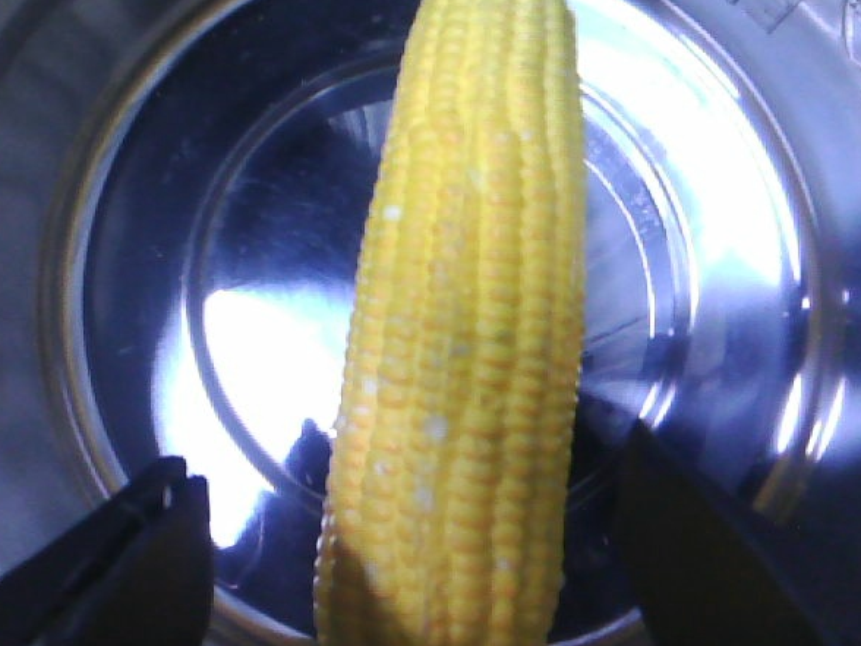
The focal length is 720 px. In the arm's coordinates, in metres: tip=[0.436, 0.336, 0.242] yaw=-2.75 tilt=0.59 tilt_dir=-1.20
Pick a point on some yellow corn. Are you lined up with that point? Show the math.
Yellow corn: at (438, 582)
Where the gripper would land: (415, 503)
Offset right in the image ≈ 0.003 m
Offset up in the image ≈ -0.010 m
Image right, in the arm's axes = (cos(yaw), sin(yaw)) = (cos(-2.75), sin(-2.75)) = (-0.924, -0.382)
Image up, in the arm's axes = (-sin(yaw), cos(yaw)) = (0.382, -0.924)
Move = offset right · image right + offset up · image up = 0.003 · (-0.924, -0.382) + (-0.010) · (0.382, -0.924) = (-0.007, 0.008) m
Goal = tip + move = (0.436, 0.336) + (-0.007, 0.008) = (0.429, 0.344) m
Distance to move = √((-0.007)² + 0.008²) = 0.011 m
Lined up (within 0.02 m)? 0.011 < 0.02, so yes
